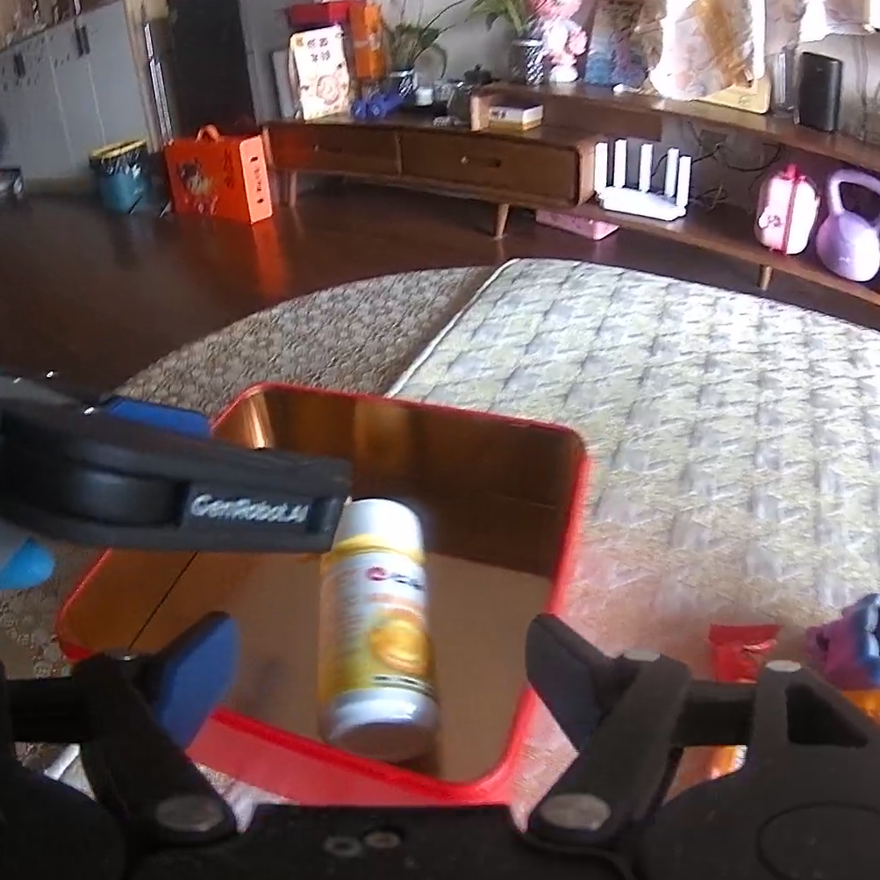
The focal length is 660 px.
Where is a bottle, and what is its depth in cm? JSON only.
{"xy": [376, 651], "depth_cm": 22.9}
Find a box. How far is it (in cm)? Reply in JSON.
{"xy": [215, 172], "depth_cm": 213.9}
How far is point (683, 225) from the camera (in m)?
1.526
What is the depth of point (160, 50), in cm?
215.7
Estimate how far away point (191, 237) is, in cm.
218.8
